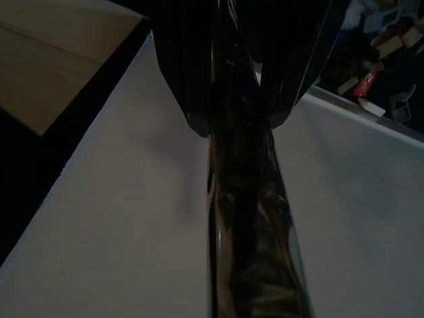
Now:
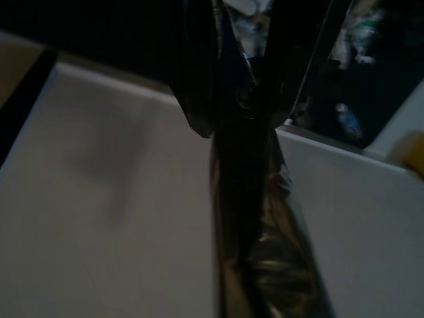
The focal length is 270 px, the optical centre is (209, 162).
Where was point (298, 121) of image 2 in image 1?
[395, 114]
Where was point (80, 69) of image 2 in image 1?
hidden
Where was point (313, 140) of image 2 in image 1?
[411, 138]
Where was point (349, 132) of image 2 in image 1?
out of view
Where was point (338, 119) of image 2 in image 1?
out of view
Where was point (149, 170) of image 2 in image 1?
hidden
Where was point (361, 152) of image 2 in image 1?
out of view
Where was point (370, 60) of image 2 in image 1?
out of view
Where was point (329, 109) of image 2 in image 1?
out of view
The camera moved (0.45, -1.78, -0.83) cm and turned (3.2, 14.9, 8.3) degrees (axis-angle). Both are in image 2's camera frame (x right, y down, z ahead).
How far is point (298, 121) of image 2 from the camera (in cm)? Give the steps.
Match in image 1: (395, 114)
Lens distortion: small
Corrected for the turn = (395, 114) rotated by (-3.2, -14.9, -8.3) degrees = (298, 116)
Disparity in y = 116 - 121 = -5 px, too small to triangulate
Estimated depth ≈ 84.7 cm
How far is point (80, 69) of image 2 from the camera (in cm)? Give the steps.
Match in image 1: hidden, so can't triangulate
Estimated depth ≈ 56.3 cm
